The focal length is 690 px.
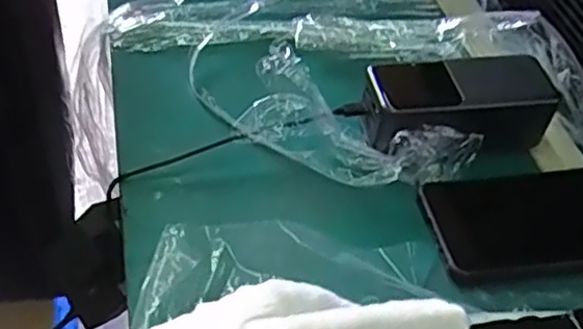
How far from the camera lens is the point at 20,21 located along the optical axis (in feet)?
2.540

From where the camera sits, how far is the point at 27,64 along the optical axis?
2.710 ft

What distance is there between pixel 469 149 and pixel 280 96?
0.140m

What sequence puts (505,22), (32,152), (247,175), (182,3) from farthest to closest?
(32,152) > (182,3) > (505,22) > (247,175)

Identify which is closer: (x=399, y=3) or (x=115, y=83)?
(x=115, y=83)

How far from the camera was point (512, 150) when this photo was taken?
527mm

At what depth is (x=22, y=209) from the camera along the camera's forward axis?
98.5 centimetres

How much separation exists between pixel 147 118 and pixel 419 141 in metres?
0.203

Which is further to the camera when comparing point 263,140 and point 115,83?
point 115,83

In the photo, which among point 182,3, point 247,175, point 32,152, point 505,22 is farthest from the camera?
point 32,152

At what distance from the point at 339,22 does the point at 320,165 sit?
16.5 centimetres

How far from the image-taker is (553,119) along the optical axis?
537 millimetres

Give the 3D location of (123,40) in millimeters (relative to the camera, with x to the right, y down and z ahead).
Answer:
(-141, -104, 574)

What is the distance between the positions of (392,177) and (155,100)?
190 mm

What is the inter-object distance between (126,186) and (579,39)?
37.9cm

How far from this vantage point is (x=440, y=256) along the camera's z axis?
17.67 inches

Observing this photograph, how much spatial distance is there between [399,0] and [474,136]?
0.658ft

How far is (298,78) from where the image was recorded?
489 millimetres

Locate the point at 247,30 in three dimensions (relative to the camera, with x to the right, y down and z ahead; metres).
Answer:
(-0.037, -0.114, 0.588)

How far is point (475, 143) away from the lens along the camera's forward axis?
0.501 meters

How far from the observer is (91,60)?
1.923 ft

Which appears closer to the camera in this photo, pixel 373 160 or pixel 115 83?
pixel 373 160

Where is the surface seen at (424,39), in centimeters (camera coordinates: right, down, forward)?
(10.9, -10.3, 58.0)
